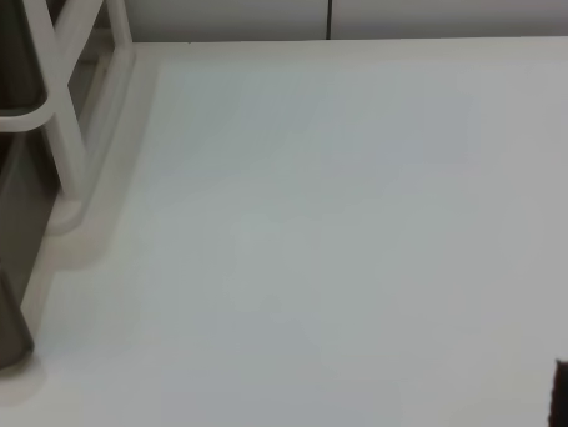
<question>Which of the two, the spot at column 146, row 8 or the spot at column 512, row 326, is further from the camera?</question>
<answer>The spot at column 146, row 8, I'd say.</answer>
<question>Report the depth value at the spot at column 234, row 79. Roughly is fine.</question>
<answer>About 63 cm from the camera.</answer>
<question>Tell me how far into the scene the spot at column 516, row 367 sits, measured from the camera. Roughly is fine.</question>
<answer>43 cm or so.</answer>
